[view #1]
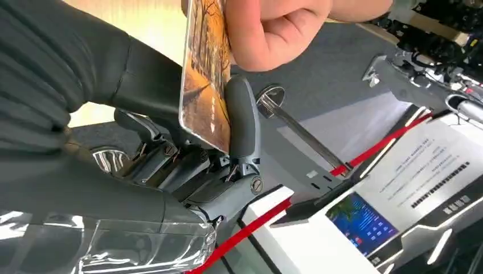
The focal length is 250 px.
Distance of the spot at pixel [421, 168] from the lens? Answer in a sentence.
I'd say 5.36 m.

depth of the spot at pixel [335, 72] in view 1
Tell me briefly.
Roughly 2.51 m from the viewpoint.

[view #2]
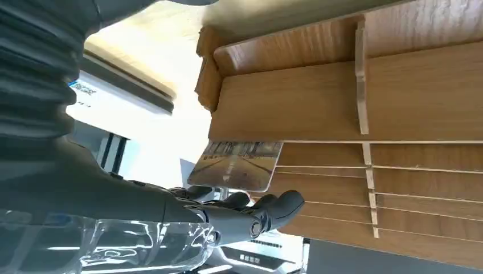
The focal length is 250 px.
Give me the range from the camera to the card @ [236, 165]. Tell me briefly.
About 0.16 m.

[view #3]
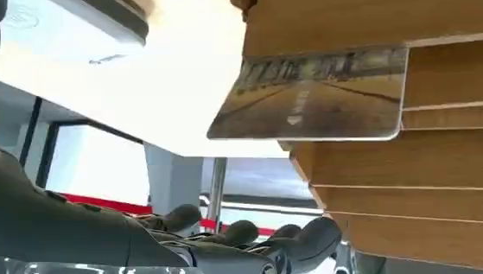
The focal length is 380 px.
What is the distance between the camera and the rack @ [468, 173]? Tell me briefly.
Roughly 0.16 m.

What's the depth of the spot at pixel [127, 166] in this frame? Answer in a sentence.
The depth is 3.77 m.

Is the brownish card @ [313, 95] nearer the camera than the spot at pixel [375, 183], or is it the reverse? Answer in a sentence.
The brownish card @ [313, 95] sits closer.

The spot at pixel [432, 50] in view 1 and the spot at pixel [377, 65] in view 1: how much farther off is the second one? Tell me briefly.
Roughly 1.40 m farther from the camera.

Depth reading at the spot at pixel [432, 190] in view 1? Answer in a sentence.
It's about 5.27 m away.

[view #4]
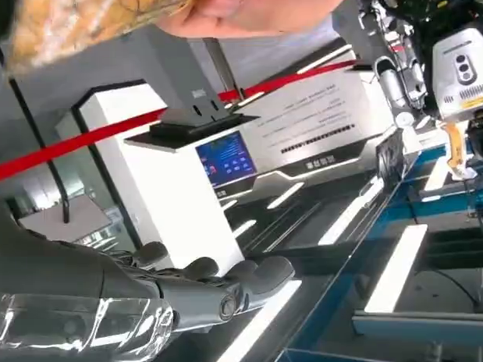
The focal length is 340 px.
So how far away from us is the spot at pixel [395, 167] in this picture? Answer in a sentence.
The depth is 4.84 m.

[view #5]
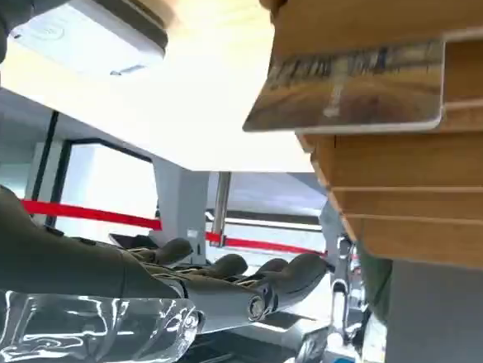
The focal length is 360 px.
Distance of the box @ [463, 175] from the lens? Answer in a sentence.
It's about 0.16 m away.

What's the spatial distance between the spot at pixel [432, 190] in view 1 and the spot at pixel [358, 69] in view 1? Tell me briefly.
Around 4.20 m.

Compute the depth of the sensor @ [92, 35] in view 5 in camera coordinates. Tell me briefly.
Around 0.23 m.

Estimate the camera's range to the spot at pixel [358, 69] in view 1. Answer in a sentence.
It's about 2.77 m away.

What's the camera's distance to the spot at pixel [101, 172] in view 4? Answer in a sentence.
That's 3.54 m.

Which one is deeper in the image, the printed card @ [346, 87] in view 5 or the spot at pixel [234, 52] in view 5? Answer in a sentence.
It's the spot at pixel [234, 52] in view 5.

